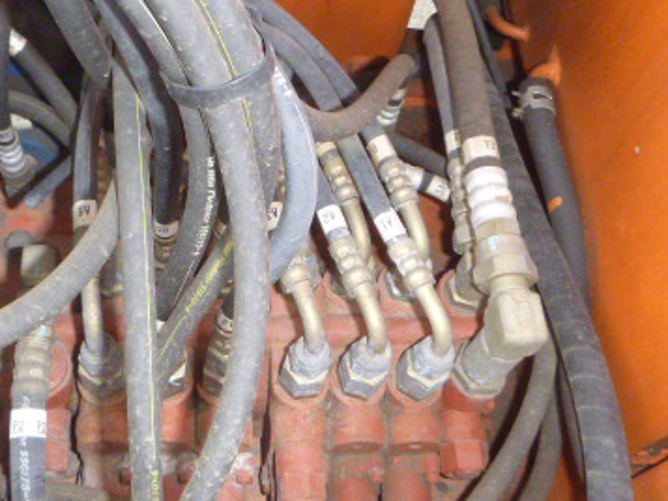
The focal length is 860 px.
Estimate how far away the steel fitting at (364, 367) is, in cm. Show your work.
Opposite edges: (364, 337), (364, 398)
True size ~ 3.4 cm
Size in the image = 398 - 337 = 61 px
Depth = focal length * true size / size in the image = 860 * 3.4 / 61 = 47.9 cm
